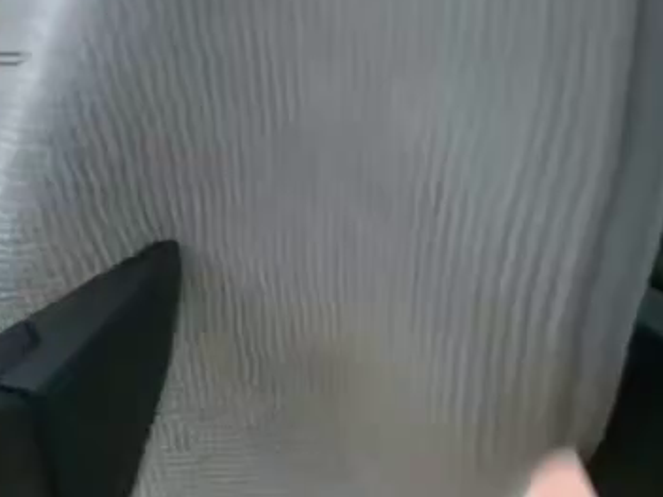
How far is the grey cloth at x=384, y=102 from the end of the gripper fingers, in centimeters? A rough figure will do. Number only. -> 3
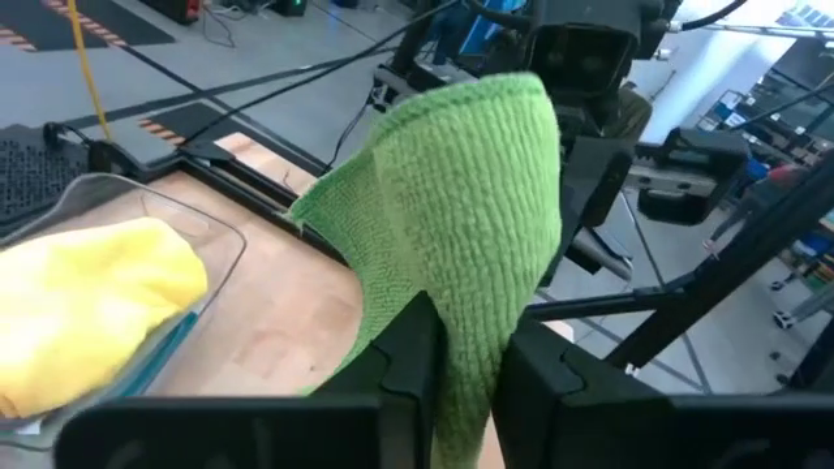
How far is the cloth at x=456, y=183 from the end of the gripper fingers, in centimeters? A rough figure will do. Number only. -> 4
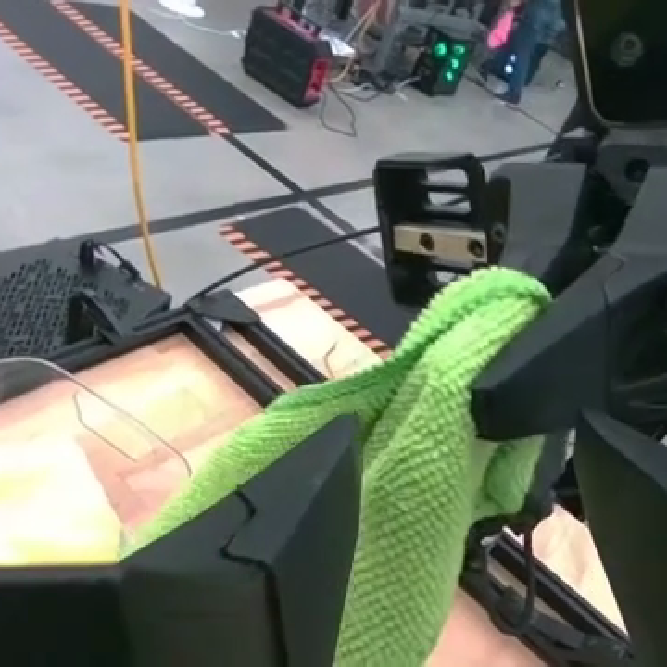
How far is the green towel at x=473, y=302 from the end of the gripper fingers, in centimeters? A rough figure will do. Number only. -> 3
